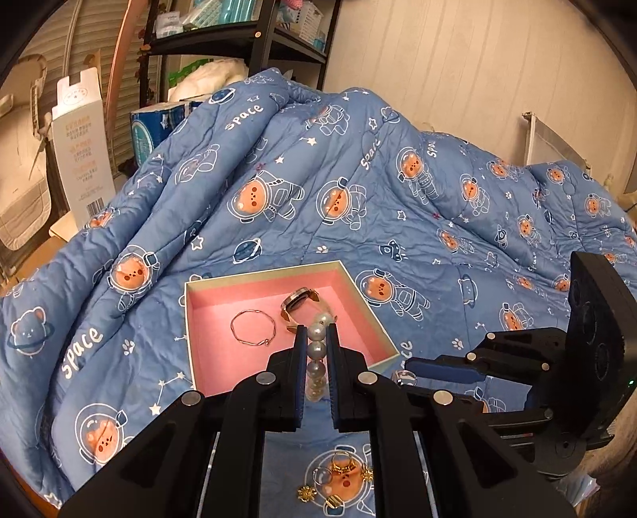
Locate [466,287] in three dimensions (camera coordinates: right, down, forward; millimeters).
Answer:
(269, 36, 385)

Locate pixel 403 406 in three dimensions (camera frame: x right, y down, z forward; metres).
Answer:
(0.026, 0.042, 0.063)

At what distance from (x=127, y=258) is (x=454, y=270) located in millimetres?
531

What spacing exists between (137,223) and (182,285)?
109mm

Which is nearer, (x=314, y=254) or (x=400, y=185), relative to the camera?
(x=314, y=254)

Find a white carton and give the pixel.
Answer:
(81, 147)

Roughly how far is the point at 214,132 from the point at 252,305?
0.293 metres

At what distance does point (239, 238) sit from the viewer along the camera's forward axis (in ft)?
1.138

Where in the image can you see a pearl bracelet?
(317, 351)

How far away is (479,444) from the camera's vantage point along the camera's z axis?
44mm

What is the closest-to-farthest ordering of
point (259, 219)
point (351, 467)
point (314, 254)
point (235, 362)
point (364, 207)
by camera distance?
1. point (351, 467)
2. point (235, 362)
3. point (259, 219)
4. point (314, 254)
5. point (364, 207)

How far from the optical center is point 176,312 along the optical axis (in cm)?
26.1

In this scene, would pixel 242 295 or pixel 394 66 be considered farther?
pixel 394 66

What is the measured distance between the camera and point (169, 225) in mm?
265

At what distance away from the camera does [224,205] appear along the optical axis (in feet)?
1.079

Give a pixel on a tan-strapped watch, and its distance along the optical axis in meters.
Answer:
(297,302), 0.294 meters

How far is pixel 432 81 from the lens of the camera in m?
0.896

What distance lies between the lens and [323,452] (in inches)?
7.31

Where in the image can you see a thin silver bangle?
(252,327)

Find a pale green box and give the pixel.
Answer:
[190,342]

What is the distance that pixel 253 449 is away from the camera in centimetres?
4.8

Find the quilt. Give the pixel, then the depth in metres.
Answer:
(358, 191), 0.409 metres

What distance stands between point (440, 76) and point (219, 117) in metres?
1.220
